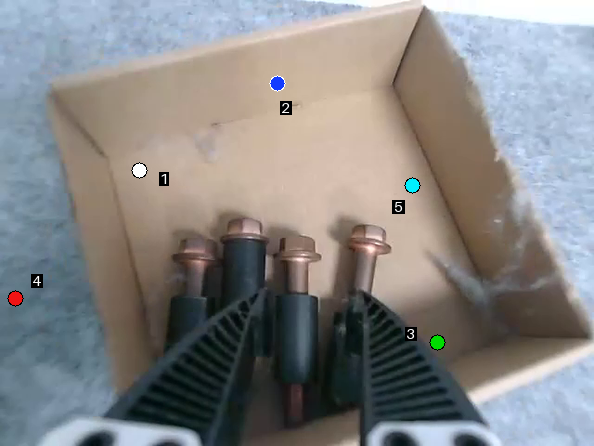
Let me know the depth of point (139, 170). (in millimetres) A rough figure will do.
199 mm
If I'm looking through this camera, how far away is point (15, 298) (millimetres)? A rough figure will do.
181 mm
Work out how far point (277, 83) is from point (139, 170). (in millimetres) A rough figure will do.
78 mm
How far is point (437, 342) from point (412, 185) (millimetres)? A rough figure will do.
76 mm
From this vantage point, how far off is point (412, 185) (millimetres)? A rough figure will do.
209 mm
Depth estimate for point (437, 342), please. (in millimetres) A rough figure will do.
186 mm
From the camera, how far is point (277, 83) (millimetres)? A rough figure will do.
199 mm
